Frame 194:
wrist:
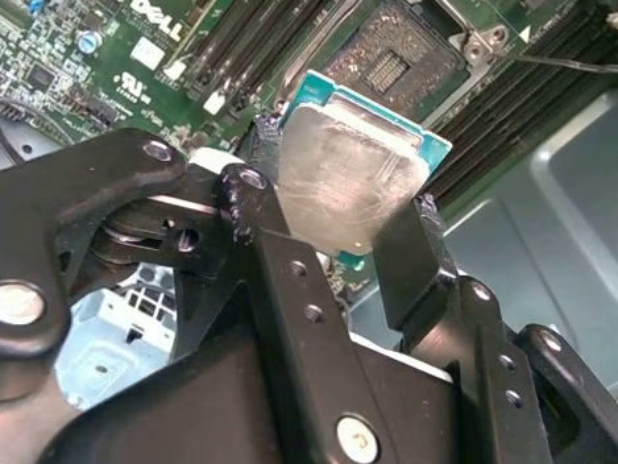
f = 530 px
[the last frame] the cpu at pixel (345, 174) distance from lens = 14.4 centimetres.
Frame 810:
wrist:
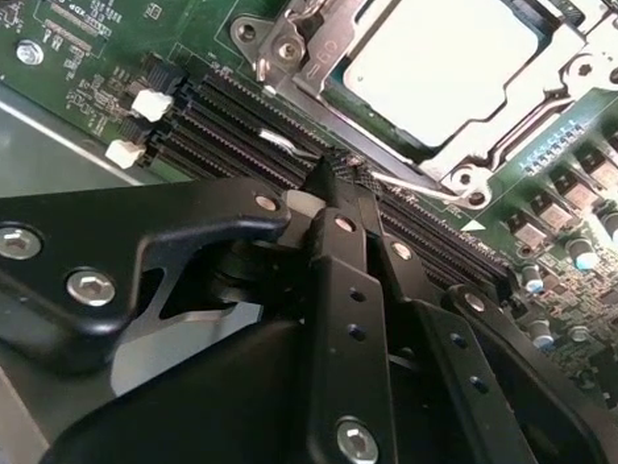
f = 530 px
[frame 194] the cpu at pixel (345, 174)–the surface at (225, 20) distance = 13.1 centimetres.
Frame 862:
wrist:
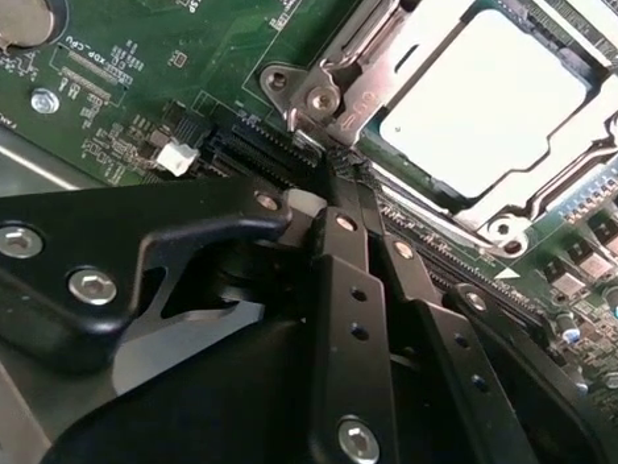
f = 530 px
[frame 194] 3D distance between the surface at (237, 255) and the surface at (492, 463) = 5.1 centimetres.
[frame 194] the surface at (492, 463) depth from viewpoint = 7.1 centimetres.
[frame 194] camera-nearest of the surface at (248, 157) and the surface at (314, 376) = The surface at (314, 376).
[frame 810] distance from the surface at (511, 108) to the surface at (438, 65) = 2.7 centimetres.
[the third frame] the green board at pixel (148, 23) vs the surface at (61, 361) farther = The green board at pixel (148, 23).
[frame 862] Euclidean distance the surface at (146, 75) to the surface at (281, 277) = 7.4 centimetres.
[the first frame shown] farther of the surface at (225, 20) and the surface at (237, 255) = The surface at (225, 20).
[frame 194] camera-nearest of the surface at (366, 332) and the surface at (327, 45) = The surface at (327, 45).
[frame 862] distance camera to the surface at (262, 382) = 7.5 centimetres.
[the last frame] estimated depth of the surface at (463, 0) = 12.2 centimetres.
